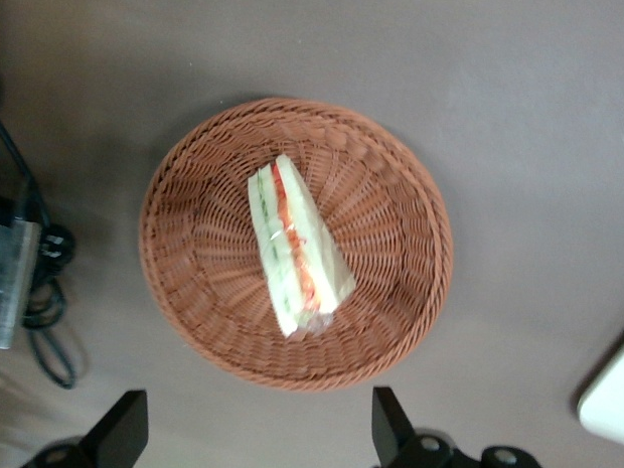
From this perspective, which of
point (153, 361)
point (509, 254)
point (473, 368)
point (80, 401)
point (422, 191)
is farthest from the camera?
point (80, 401)

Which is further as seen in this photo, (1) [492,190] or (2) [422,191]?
(1) [492,190]

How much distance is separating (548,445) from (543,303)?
202mm

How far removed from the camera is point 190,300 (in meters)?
0.412

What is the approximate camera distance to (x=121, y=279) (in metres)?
0.452

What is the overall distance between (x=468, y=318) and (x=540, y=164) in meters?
0.175

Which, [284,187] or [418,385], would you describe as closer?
[284,187]

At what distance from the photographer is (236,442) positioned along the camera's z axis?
522 mm

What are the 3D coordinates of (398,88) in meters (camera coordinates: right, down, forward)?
(0.078, -0.131, 0.352)

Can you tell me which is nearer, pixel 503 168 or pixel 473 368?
pixel 503 168

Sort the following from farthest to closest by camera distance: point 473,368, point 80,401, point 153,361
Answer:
point 80,401, point 153,361, point 473,368

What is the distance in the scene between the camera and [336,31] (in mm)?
342

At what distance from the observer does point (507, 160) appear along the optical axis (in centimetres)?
36.3

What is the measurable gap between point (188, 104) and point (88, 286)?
251 millimetres

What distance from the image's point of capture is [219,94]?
0.370 metres

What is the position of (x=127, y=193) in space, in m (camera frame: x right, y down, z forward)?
(-0.195, -0.042, 0.414)

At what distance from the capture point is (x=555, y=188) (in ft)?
1.207

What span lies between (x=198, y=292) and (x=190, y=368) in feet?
0.422

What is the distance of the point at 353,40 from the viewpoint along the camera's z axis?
34.3 centimetres

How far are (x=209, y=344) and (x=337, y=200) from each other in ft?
0.666

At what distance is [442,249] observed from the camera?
346 mm

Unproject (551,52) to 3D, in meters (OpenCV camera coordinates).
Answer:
(0.203, -0.154, 0.331)

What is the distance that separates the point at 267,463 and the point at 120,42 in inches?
20.98
